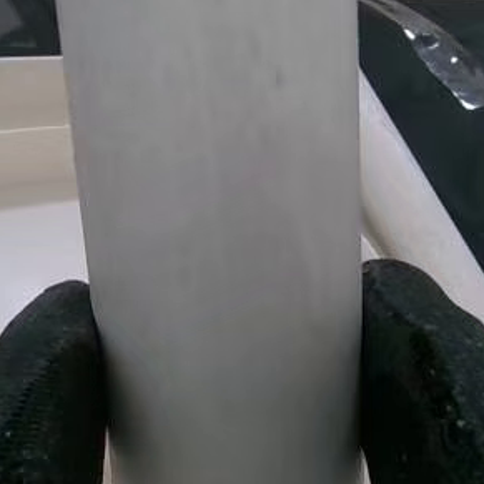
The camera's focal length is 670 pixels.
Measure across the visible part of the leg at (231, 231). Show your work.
Actual size ≈ 3.4 cm
Edges: (85, 239), (360, 225)
Size in the image = sqrt((360 - 85)^2 + (239 - 225)^2) = 275 px
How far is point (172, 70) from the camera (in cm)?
7.2
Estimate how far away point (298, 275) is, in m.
0.07
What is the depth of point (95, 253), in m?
0.08
